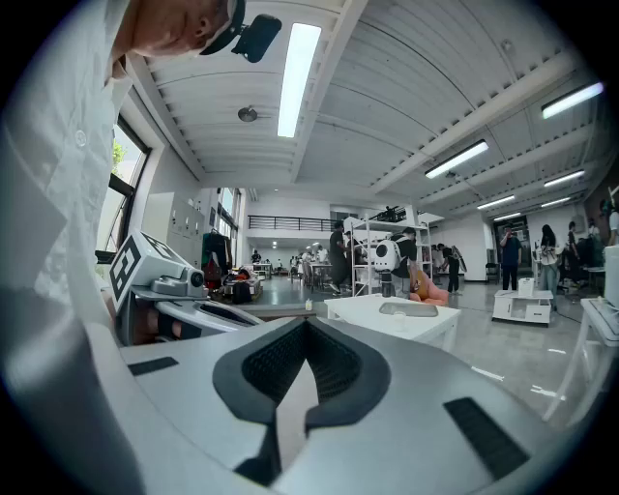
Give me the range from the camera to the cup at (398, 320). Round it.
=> 0.6 m
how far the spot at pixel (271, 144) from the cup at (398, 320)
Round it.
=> 2.7 m
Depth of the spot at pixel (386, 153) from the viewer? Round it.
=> 2.2 m
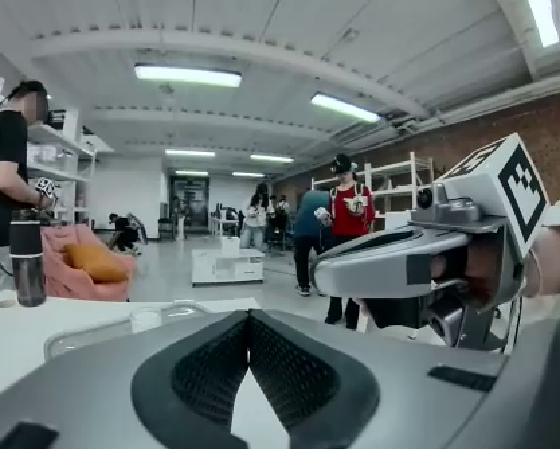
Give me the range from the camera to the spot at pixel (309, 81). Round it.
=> 2.5 m
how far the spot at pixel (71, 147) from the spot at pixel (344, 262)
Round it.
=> 3.2 m
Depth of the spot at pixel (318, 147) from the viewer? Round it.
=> 5.1 m
